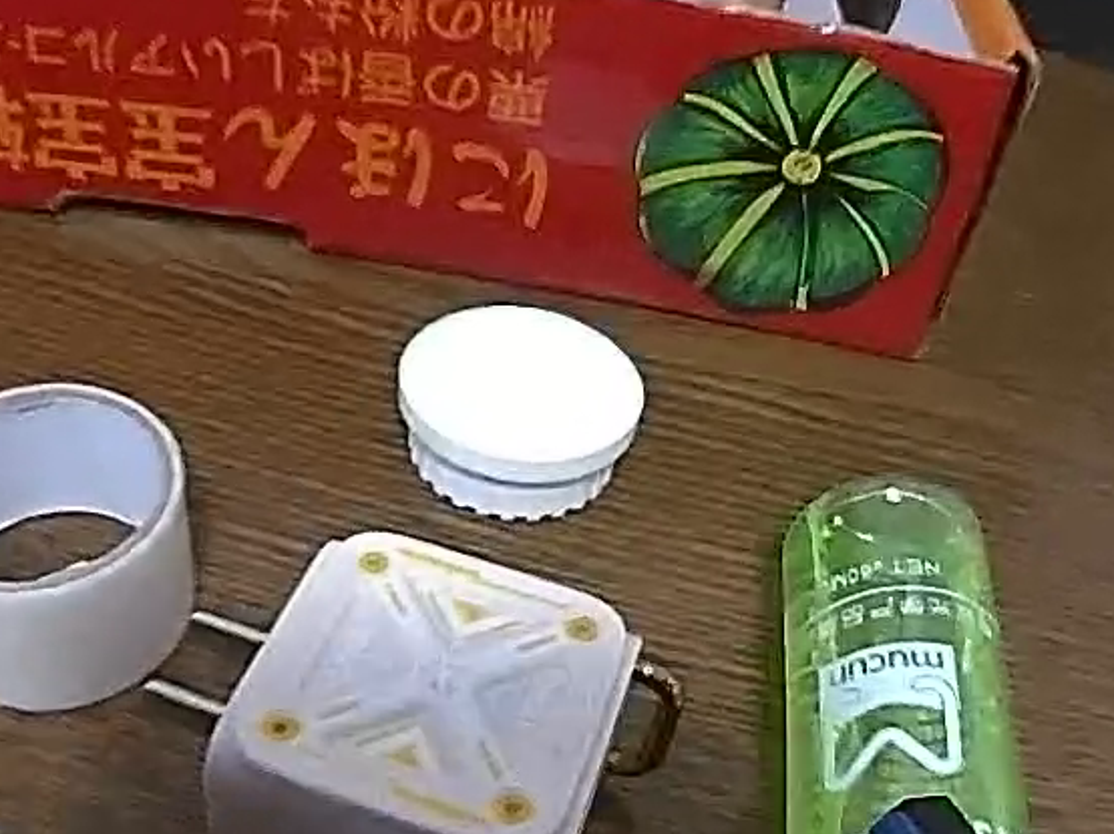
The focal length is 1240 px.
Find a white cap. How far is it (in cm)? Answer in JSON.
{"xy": [519, 410], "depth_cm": 20.1}
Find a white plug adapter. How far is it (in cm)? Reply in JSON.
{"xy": [425, 772], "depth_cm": 13.1}
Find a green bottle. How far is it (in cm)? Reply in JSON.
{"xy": [887, 712], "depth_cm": 14.2}
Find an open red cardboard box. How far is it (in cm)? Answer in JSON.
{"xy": [294, 109], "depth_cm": 23.1}
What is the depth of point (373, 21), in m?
0.214
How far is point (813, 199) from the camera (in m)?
0.222
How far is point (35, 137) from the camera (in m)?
0.246
